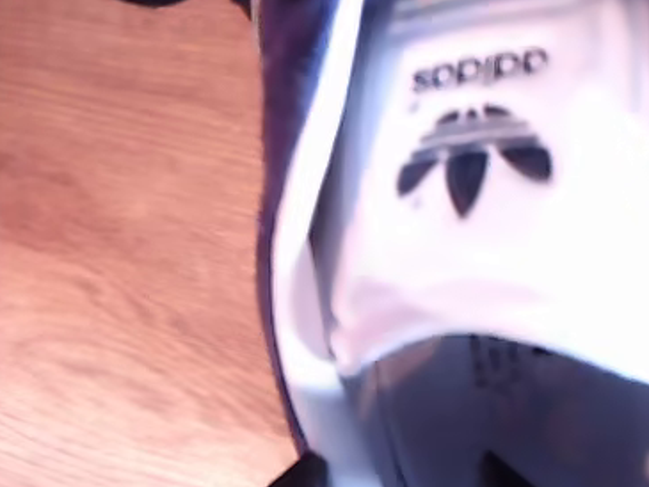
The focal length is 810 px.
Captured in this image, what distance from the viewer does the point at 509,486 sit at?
4.39 inches

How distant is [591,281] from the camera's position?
0.291ft

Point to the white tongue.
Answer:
(518, 160)

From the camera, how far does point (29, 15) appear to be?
20.9 cm

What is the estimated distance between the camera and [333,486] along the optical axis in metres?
0.115

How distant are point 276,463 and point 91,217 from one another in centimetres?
8.1

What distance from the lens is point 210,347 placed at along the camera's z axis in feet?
0.701

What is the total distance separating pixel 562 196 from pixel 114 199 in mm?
147

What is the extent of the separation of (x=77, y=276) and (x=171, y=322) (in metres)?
0.028

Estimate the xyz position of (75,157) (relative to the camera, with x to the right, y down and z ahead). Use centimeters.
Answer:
(-6.3, -2.2, 21.3)

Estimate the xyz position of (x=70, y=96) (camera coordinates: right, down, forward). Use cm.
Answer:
(-6.3, -3.6, 21.0)

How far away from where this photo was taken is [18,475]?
0.791 feet

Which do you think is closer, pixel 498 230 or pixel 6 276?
pixel 498 230

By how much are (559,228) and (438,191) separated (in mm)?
15

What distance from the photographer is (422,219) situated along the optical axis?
0.097 m

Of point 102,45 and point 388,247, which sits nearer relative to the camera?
point 388,247

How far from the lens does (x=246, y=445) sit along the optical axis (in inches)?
8.52
